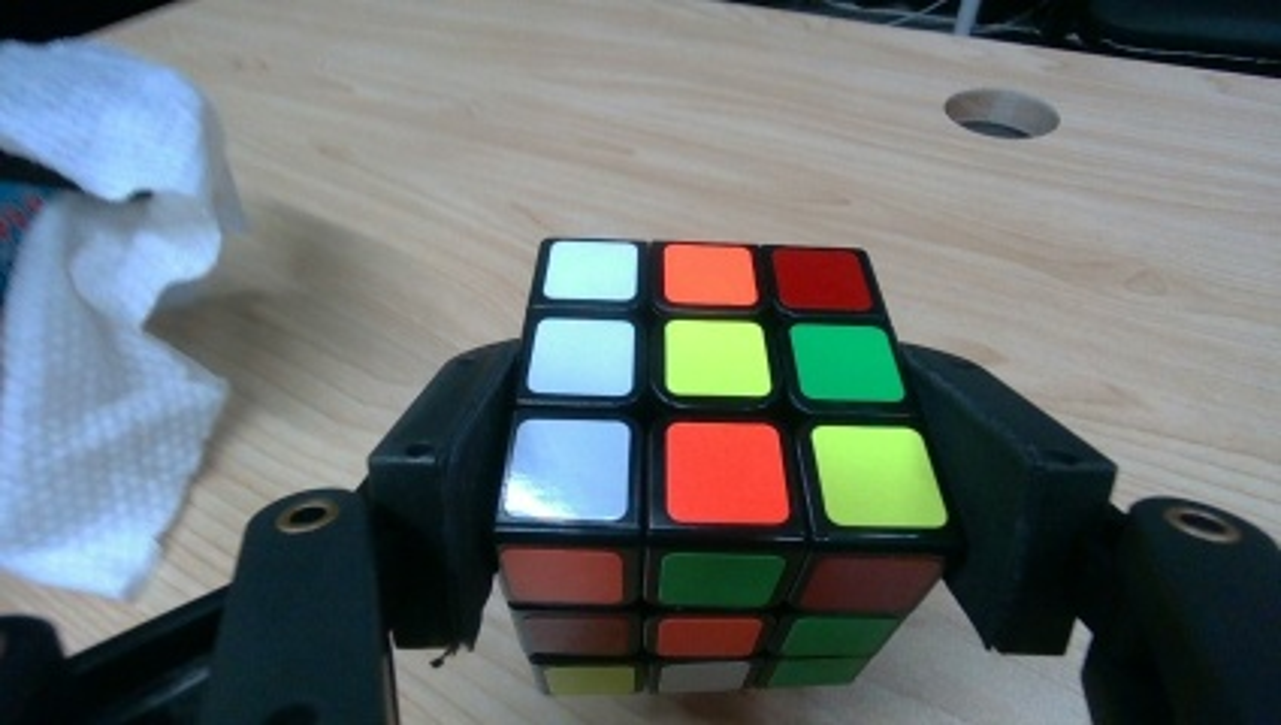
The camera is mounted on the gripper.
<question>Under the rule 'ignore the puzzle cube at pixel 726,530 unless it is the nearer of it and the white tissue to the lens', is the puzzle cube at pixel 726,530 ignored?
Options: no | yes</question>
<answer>no</answer>
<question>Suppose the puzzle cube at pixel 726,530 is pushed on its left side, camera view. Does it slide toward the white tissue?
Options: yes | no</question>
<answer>no</answer>
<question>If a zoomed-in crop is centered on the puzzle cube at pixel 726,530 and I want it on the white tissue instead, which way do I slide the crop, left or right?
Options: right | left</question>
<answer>left</answer>
